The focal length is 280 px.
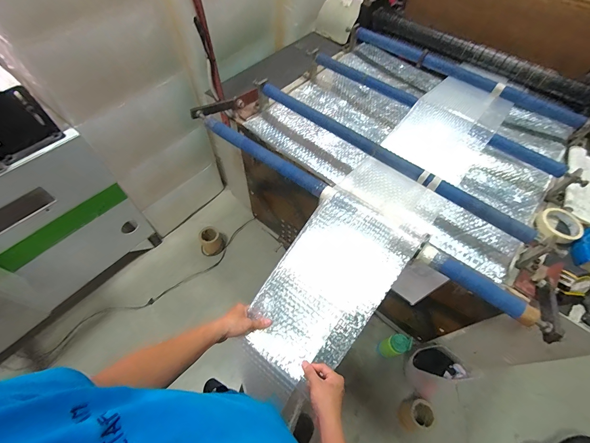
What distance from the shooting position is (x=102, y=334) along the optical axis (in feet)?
4.145

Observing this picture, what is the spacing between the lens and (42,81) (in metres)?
0.841

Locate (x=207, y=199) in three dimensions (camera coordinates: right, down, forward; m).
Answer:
(-0.518, -0.132, 1.654)

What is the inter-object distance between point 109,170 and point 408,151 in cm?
107.8

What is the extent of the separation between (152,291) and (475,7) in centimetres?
183.3

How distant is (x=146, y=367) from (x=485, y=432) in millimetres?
1416

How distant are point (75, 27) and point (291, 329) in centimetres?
101.1

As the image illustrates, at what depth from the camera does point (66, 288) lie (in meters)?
1.206

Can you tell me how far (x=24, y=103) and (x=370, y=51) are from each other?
3.945 ft

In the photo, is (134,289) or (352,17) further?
(134,289)

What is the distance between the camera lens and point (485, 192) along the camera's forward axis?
772mm

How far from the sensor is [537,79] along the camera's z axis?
934 millimetres

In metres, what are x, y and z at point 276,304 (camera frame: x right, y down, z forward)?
(-0.040, 0.183, 0.612)

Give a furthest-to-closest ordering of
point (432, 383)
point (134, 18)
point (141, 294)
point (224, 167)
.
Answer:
point (224, 167) → point (141, 294) → point (432, 383) → point (134, 18)

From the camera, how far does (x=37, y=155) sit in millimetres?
876

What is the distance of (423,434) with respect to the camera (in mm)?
1052

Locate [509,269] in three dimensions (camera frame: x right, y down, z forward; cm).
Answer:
(51.4, 11.4, 65.5)

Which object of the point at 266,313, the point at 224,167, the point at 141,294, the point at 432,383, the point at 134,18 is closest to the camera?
the point at 266,313

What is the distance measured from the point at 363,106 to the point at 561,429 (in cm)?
145.3

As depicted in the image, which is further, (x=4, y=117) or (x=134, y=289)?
(x=134, y=289)

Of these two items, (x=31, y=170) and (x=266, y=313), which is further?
(x=31, y=170)

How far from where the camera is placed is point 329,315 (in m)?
0.584

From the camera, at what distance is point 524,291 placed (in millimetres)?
631
